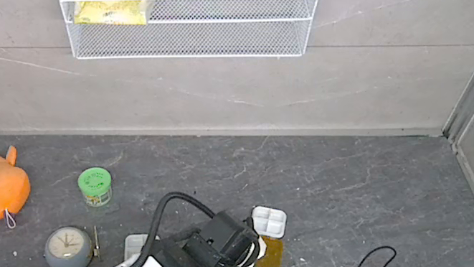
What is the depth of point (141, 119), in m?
1.242
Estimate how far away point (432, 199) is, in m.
1.118
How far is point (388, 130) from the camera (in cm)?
126.0
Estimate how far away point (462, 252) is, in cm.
103.1
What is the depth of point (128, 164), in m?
1.179
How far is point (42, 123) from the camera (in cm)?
124.9
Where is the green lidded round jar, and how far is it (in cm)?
(95, 183), 107.6 cm
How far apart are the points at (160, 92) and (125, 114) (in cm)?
10.2
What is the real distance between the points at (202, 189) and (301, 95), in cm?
31.7
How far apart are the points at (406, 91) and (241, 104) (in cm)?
37.5
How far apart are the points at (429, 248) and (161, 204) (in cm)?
62.9
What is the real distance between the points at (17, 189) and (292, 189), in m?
0.575
